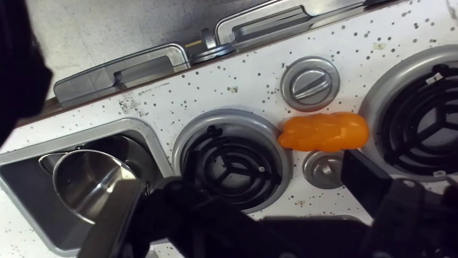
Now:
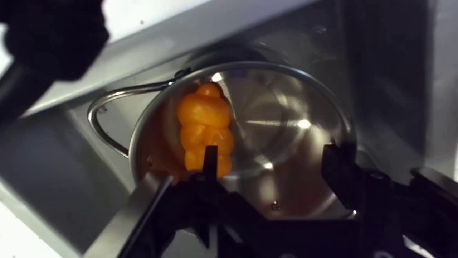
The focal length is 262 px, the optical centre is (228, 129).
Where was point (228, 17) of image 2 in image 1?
[87, 131]
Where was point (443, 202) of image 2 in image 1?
on the gripper
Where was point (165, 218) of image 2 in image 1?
on the gripper
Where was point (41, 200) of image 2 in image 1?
[24, 192]
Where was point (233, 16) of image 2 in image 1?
[88, 131]
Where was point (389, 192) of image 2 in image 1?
on the gripper
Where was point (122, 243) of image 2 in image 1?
on the gripper
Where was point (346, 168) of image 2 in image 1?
on the gripper
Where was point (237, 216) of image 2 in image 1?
on the gripper
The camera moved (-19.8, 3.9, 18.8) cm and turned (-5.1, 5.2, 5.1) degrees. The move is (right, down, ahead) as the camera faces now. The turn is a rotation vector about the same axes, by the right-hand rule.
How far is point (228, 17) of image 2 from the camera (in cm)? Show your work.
In image 1: (87, 131)
Lens distortion: small
Without the rotation = (87, 131) rotated by (5.1, -5.2, -5.1) degrees = (54, 121)
Parallax in x = 54 − 228 = -174 px
Pixels from centre = 54 − 228 = -174 px
Depth = (focal length × move right − pixels from centre × move ahead) ÷ parallax = (262 × (-19.8) − (-174) × 18.8) ÷ (-174) = (-5187.6 − (-3271.2)) ÷ (-174) = -1916.4 ÷ (-174) = 11.0 cm
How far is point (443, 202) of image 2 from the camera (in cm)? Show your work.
In image 1: it moves with the camera, so can't triangulate
Depth ≈ 10.2 cm
